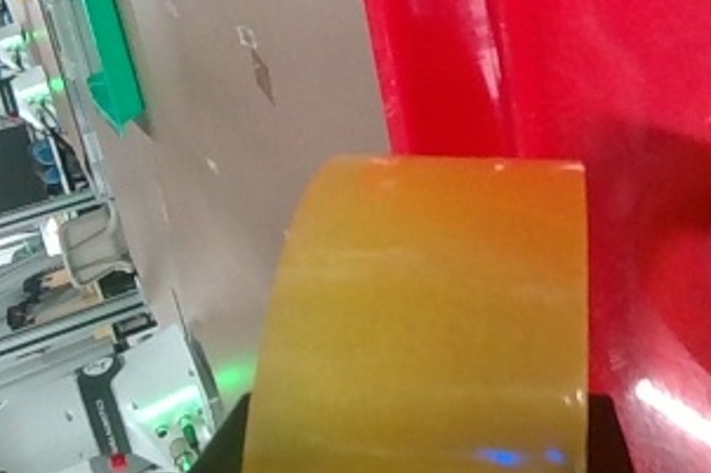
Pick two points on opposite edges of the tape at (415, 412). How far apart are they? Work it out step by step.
True span: about 4.7 cm
Opposite edges: (250, 415), (585, 415)
Span in the image = 585 - 250 = 335 px
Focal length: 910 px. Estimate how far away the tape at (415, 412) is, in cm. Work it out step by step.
Depth = focal length * true span / span in the image = 910 * 4.7 / 335 = 12.8 cm
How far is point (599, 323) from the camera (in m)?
0.24
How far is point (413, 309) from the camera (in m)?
0.13
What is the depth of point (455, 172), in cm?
15.6
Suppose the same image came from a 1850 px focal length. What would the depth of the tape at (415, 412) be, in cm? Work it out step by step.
Depth = focal length * true span / span in the image = 1850 * 4.7 / 335 = 26.0 cm
